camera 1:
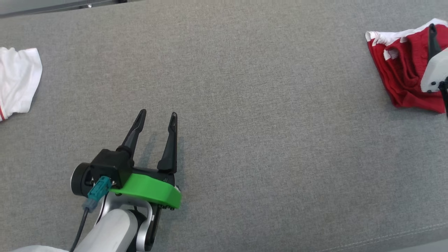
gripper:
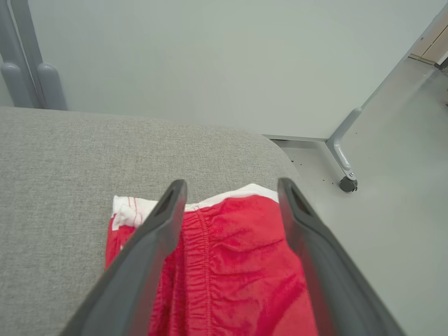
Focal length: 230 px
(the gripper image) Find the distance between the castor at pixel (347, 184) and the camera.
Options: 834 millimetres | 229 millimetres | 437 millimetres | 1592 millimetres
834 millimetres
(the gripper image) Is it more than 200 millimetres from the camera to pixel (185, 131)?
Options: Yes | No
Yes
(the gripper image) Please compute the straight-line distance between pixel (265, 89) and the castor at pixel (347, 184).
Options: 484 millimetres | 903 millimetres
484 millimetres
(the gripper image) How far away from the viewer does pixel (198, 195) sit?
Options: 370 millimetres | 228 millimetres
228 millimetres
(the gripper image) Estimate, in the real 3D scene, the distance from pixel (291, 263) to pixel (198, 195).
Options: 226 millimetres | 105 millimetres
105 millimetres
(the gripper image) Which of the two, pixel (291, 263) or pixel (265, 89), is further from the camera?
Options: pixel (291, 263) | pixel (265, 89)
pixel (265, 89)
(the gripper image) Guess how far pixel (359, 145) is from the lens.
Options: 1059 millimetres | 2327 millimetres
1059 millimetres
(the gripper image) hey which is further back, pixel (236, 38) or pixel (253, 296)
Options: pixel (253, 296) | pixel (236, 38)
pixel (236, 38)
